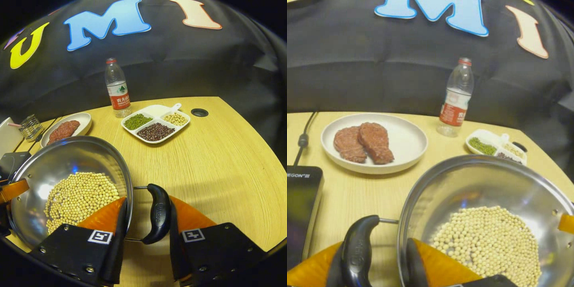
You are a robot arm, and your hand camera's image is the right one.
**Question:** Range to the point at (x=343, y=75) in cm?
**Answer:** ~42.8 cm

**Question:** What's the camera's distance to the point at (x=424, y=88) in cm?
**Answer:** ~52.7 cm

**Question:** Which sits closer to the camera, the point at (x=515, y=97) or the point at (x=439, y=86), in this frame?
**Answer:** The point at (x=439, y=86)

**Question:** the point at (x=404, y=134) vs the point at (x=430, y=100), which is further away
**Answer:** The point at (x=430, y=100)

